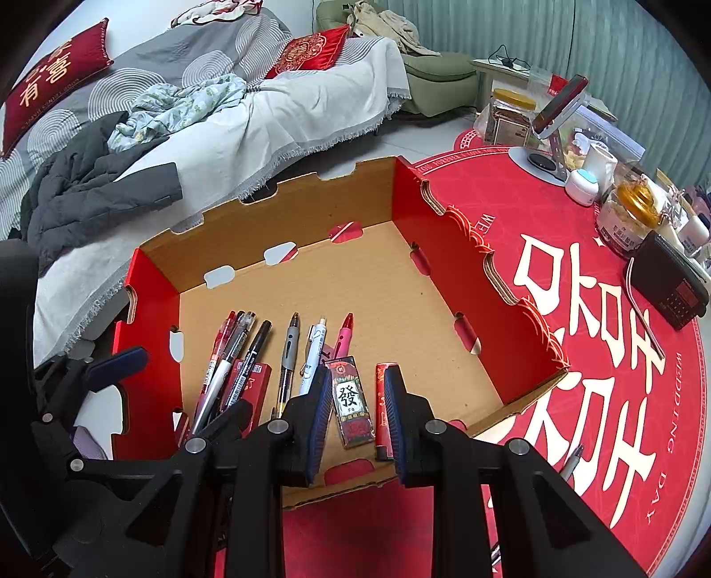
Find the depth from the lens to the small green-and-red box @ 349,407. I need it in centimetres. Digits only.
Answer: 18.8
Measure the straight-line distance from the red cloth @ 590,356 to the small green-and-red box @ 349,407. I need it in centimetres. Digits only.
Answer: 25.1
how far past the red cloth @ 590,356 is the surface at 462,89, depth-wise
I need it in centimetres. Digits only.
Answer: 115.5
